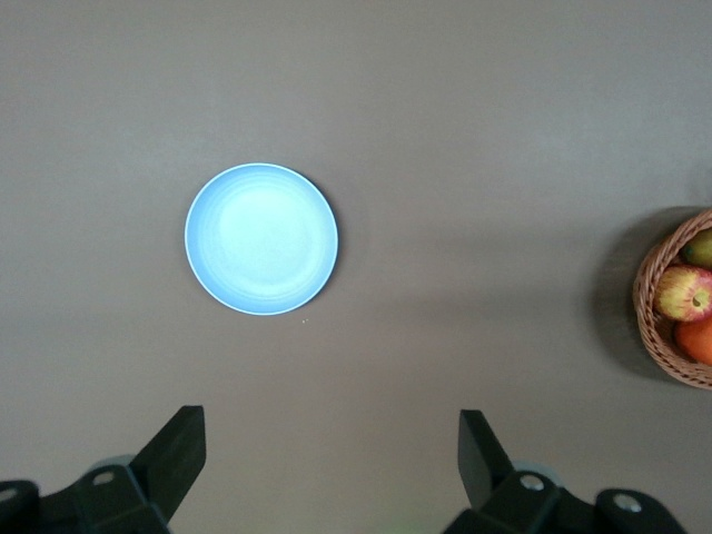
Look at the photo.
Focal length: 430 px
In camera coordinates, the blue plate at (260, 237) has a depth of 57.3 centimetres.
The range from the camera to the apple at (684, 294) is 51.5 centimetres.
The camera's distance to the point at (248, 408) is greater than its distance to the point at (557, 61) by 8.6 centimetres.
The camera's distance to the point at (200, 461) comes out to 14.7 centimetres.
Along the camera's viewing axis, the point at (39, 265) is 58.9 centimetres out.
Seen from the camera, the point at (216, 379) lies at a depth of 61.7 centimetres.
